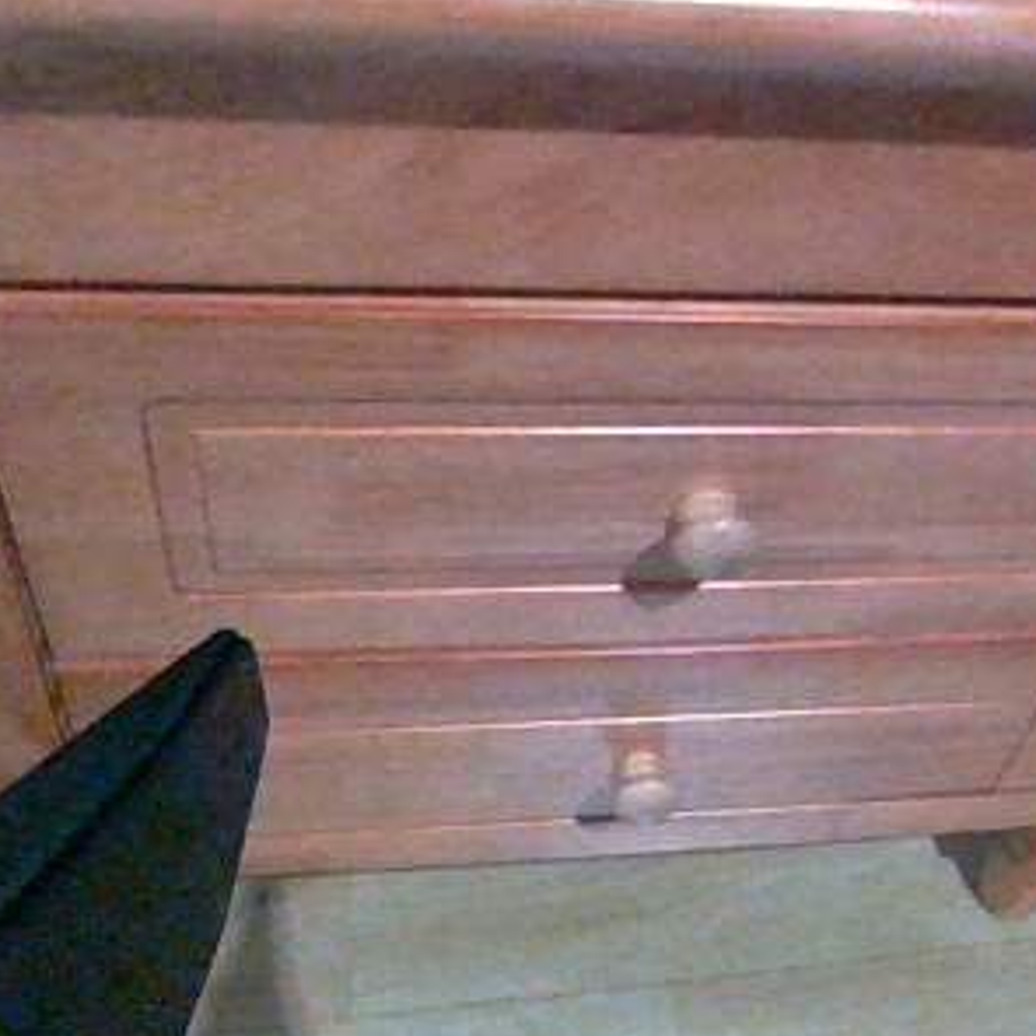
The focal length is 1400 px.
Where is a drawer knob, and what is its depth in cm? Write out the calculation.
Position in the image: (712, 540)
Edge pixels: (690, 499), (728, 574)
Size in the image = sqrt((728 - 690)^2 + (574 - 499)^2) = 84 px
Actual size: about 2.3 cm
Depth = focal length * actual size / size in the image = 1400 * 2.3 / 84 = 38.3 cm
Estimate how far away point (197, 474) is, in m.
0.36
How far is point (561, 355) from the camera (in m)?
0.34
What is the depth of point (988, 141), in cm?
30.7
